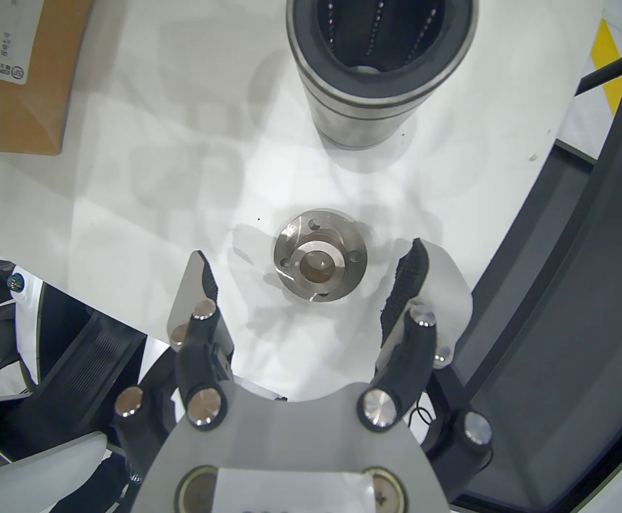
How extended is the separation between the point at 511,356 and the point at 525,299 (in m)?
0.092

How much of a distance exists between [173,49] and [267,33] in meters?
0.059

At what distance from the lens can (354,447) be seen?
2.03 inches

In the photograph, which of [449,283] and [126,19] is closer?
[449,283]

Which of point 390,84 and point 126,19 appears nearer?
point 390,84

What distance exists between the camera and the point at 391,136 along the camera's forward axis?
123mm

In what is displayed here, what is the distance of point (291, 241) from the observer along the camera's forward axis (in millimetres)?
137

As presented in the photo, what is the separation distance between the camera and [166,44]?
0.131 meters

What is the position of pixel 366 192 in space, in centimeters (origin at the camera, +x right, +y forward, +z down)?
(3.7, 13.2, -3.1)

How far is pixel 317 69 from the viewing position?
61mm

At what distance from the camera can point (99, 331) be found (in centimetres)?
56.5

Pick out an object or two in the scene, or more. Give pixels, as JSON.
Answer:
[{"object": "small round metal ring", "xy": [319, 262]}, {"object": "shiny metal tube", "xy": [376, 72]}]

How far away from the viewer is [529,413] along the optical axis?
341mm

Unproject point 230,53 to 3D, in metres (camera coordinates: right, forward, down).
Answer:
(-0.040, 0.127, -0.110)

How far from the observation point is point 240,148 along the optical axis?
0.139 metres

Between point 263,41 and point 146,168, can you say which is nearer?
point 263,41

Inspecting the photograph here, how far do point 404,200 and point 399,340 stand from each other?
0.083m

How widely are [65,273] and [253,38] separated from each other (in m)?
0.228
